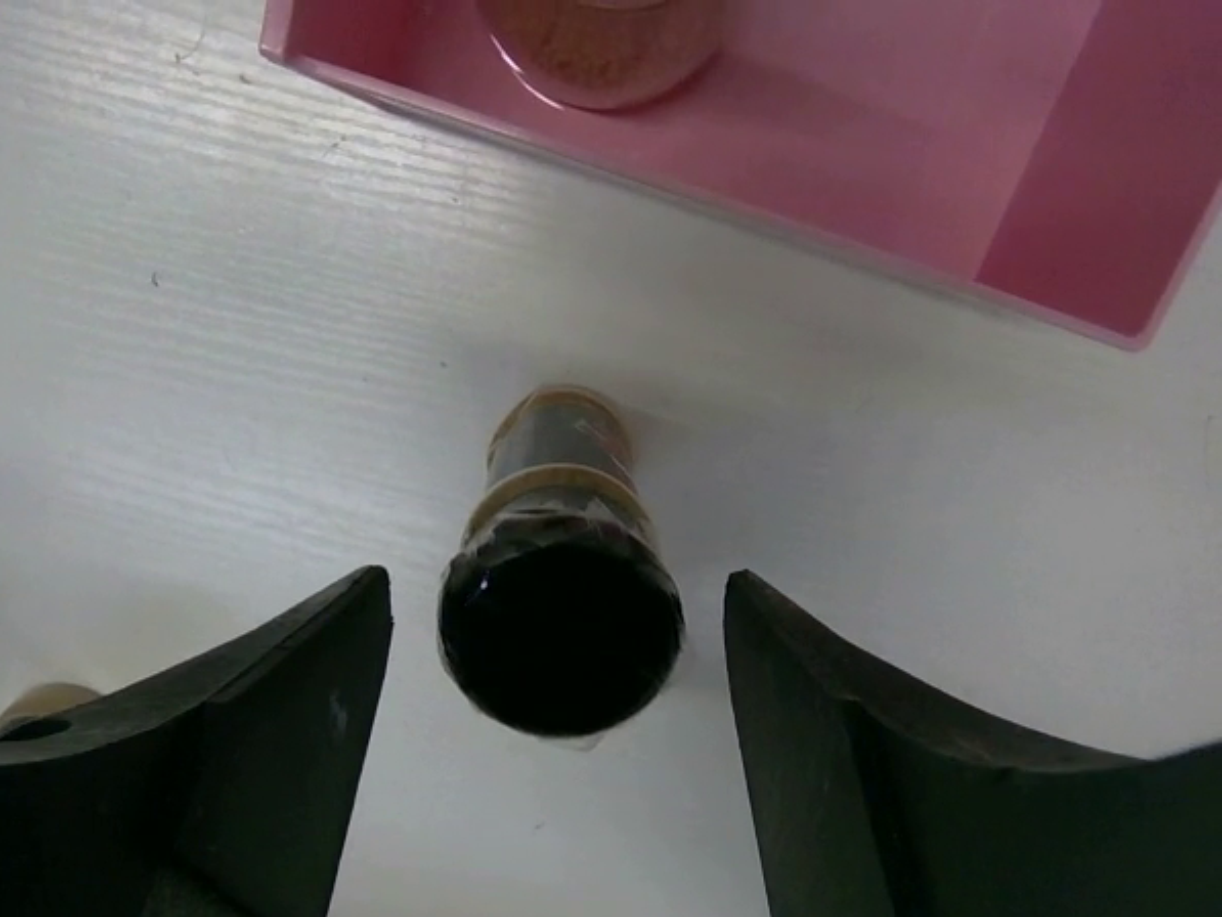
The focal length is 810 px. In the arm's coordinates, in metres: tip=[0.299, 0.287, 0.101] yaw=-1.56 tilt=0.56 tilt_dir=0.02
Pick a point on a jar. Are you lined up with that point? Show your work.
Jar: at (561, 617)
Going straight down, the gripper lands at: (553, 588)
Offset right in the picture ≈ 0.002 m
Offset up in the picture ≈ 0.004 m
Picture right, in the arm's axes = (cos(yaw), sin(yaw)) = (cos(-1.56), sin(-1.56)) = (0.011, -1.000)
Picture up, in the arm's axes = (-sin(yaw), cos(yaw)) = (1.000, 0.011)
Move = offset right * picture right + offset up * picture up = 0.002 * (0.011, -1.000) + 0.004 * (1.000, 0.011) = (0.004, -0.002) m
New position = tip + move = (0.299, 0.287) + (0.004, -0.002) = (0.303, 0.285) m
Distance to move = sqrt(0.004^2 + (-0.002)^2) = 0.004 m
Lined up (within 0.02 m)? 0.004 < 0.02, so yes
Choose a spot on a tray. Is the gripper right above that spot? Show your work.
Tray: at (875, 144)
Going straight down, the gripper lands at: (553, 588)
Offset right in the picture ≈ 0.078 m
Offset up in the picture ≈ 0.084 m
Picture right, in the arm's axes = (cos(yaw), sin(yaw)) = (cos(-1.56), sin(-1.56)) = (0.011, -1.000)
Picture up, in the arm's axes = (-sin(yaw), cos(yaw)) = (1.000, 0.011)
Move = offset right * picture right + offset up * picture up = 0.078 * (0.011, -1.000) + 0.084 * (1.000, 0.011) = (0.085, -0.077) m
New position = tip + move = (0.299, 0.287) + (0.085, -0.077) = (0.384, 0.210) m
Distance to move = sqrt(0.085^2 + (-0.077)^2) = 0.115 m
Lined up (within 0.02 m)? 0.115 >= 0.02, so no
